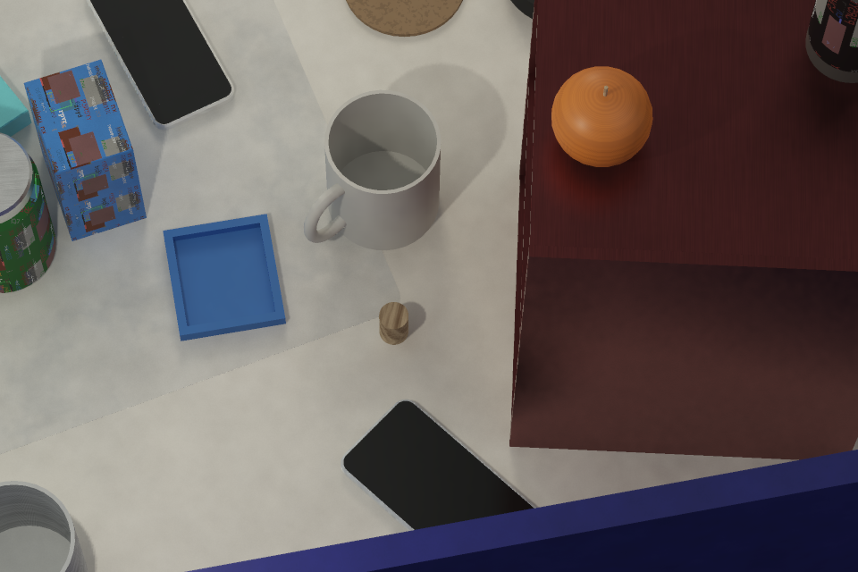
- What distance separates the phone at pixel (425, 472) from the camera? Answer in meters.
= 2.07
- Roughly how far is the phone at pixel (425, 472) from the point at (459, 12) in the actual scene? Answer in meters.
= 0.40
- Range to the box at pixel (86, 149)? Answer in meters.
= 2.05
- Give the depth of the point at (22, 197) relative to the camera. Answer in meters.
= 2.03
